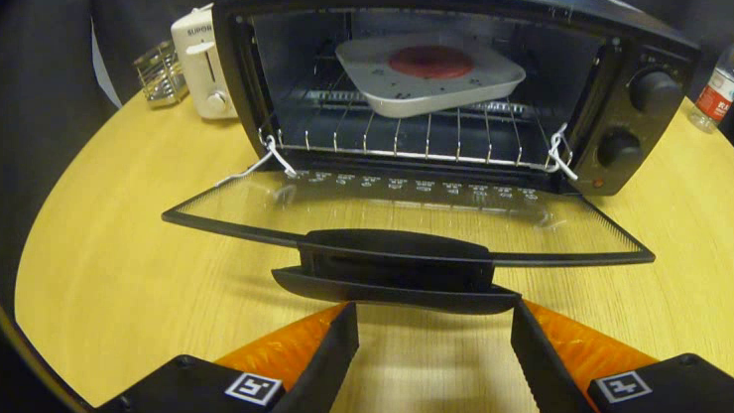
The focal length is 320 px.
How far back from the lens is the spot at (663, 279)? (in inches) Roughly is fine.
Approx. 7 inches.
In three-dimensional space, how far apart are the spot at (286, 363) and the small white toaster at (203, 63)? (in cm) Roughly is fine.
Approx. 37 centimetres.
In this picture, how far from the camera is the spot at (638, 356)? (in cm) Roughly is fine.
Approx. 7 centimetres.
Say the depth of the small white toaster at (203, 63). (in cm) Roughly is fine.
Approx. 31 centimetres.
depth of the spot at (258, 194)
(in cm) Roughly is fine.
Approx. 29 centimetres.
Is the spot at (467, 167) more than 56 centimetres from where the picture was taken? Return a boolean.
False
